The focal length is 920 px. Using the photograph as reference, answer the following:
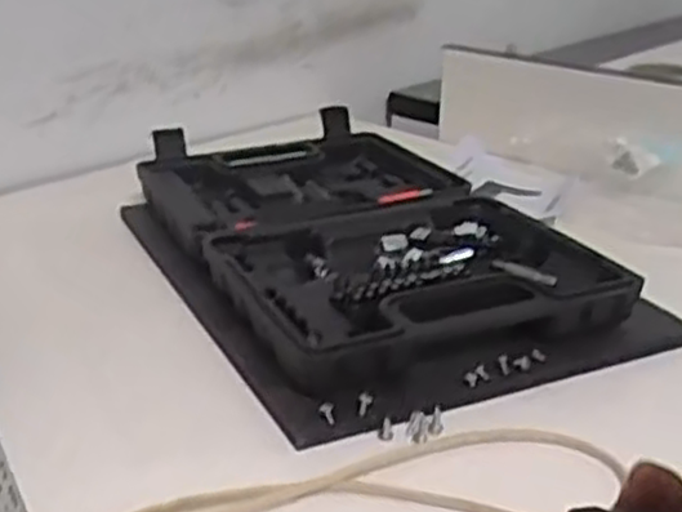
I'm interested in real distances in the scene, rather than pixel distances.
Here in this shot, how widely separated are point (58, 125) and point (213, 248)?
0.312 m

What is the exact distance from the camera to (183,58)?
0.851 m

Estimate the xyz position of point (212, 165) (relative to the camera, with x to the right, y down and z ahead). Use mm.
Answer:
(-101, -71, 718)

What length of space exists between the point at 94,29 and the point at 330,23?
315 mm

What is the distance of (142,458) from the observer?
17.26 inches

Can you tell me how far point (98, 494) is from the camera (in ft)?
1.365

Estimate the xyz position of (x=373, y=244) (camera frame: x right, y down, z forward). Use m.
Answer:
(0.020, -0.007, 0.590)

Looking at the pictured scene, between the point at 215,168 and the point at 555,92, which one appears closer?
the point at 215,168

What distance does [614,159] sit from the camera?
73.6 cm

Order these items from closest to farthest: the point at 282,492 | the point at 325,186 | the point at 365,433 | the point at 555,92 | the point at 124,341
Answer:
1. the point at 282,492
2. the point at 365,433
3. the point at 124,341
4. the point at 325,186
5. the point at 555,92

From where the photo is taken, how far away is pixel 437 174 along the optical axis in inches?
27.60

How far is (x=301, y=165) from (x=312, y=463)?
0.351 m

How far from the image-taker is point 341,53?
3.402ft

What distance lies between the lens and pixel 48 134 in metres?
0.796

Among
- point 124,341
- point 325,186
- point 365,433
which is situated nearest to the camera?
point 365,433

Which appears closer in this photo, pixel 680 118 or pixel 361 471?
pixel 361 471

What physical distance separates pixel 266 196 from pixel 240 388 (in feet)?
0.750

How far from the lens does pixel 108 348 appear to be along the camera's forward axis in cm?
53.0

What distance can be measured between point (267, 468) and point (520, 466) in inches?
4.43

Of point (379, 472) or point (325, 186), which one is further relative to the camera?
point (325, 186)

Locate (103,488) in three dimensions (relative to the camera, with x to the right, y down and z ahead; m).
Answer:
(-0.109, 0.107, 0.419)

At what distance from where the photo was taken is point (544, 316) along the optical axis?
0.494 m

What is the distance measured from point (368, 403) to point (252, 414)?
0.061m
